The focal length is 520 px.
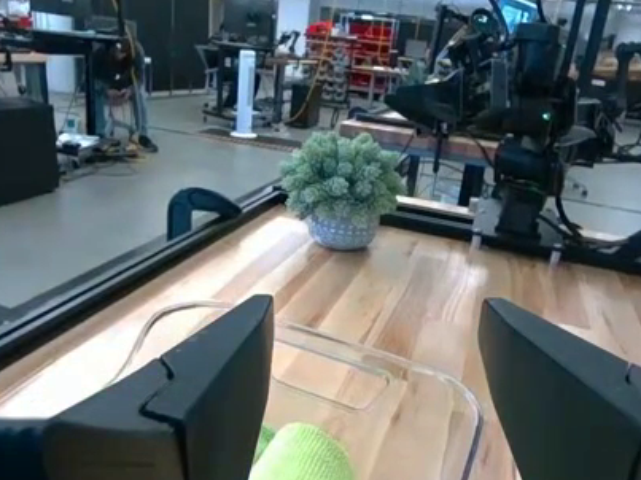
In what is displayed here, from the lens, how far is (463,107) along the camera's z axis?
1.988ft

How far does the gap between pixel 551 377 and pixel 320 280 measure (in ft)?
1.654

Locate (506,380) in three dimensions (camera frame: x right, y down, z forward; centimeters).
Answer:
(3.4, 2.6, 9.3)

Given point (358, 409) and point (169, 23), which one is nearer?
point (358, 409)

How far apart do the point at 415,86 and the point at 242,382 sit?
601mm

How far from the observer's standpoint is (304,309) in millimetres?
516

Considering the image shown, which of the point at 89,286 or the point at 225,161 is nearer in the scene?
the point at 89,286

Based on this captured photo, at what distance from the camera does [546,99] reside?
566mm

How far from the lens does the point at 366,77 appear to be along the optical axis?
17.373ft

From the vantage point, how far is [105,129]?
4619mm

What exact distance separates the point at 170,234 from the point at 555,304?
48.4 centimetres

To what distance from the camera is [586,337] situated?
504mm

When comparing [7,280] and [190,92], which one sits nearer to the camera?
[7,280]

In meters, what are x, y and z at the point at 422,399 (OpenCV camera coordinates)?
(0.078, 0.122, 0.392)

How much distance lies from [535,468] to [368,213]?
21.58 inches

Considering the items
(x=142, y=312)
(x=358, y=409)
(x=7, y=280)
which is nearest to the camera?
(x=358, y=409)

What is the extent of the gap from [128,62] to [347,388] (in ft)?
15.741

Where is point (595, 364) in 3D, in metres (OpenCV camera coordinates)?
(0.040, 0.018, 0.074)

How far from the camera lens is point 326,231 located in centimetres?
64.8

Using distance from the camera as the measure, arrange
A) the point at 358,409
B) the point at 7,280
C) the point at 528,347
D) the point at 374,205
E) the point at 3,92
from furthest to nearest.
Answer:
the point at 3,92
the point at 7,280
the point at 374,205
the point at 358,409
the point at 528,347

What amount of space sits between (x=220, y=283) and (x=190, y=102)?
5.925 metres

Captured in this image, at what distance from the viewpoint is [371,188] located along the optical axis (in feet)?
2.032

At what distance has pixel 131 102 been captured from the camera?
4.734 m
